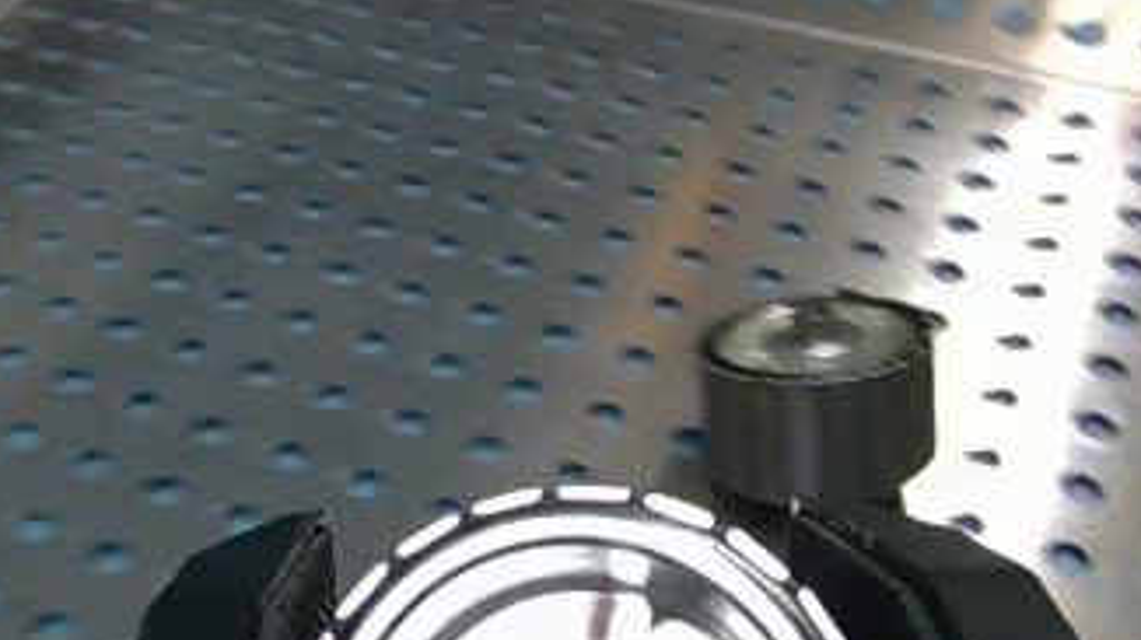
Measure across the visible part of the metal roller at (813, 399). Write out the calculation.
Physical size ≈ 3.6 cm
Opposite edges: (706, 404), (933, 395)
Size in pixels = √((933 - 706)² + (404 - 395)²) = 227 px
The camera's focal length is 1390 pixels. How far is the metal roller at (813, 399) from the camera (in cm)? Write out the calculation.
Depth = focal length × physical size / size in pixels = 1390 × 3.6 / 227 = 22.0 cm
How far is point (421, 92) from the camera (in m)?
0.332
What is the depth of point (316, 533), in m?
0.104
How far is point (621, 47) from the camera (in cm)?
34.0
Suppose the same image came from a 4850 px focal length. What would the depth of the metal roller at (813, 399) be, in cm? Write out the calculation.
Depth = focal length × physical size / size in pixels = 4850 × 3.6 / 227 = 76.9 cm
